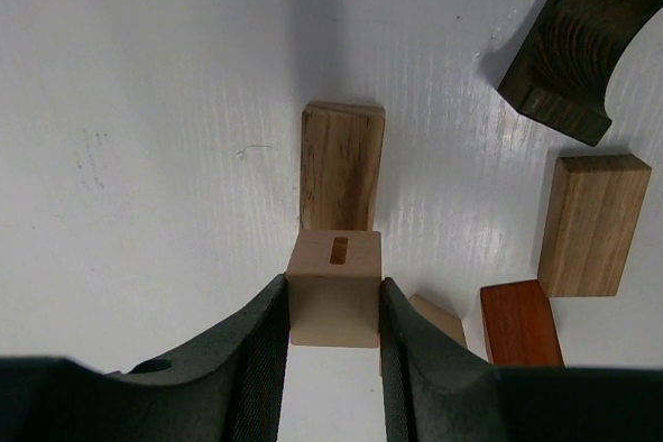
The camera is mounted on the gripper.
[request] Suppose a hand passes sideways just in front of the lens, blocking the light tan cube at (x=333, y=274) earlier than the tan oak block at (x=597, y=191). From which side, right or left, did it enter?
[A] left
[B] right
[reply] [A] left
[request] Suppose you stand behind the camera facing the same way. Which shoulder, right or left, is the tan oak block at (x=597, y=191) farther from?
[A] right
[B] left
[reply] [B] left
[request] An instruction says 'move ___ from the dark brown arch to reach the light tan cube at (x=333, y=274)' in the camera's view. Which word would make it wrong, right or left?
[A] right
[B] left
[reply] [A] right
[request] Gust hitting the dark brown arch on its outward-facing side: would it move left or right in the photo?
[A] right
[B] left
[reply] [B] left
